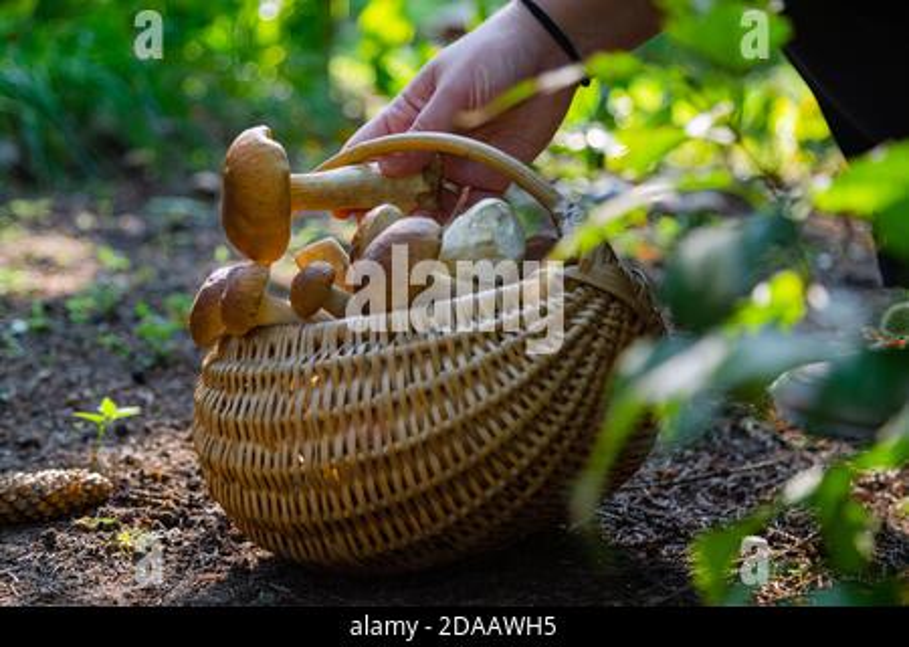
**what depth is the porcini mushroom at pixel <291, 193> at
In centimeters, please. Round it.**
approximately 118 centimeters

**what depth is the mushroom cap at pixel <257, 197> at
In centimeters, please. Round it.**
approximately 112 centimeters

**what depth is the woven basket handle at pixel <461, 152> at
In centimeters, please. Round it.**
approximately 115 centimeters

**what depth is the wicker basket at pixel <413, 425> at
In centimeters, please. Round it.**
approximately 107 centimeters

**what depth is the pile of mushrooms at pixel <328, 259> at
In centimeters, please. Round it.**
approximately 120 centimeters

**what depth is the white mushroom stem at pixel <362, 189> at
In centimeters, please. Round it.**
approximately 123 centimeters

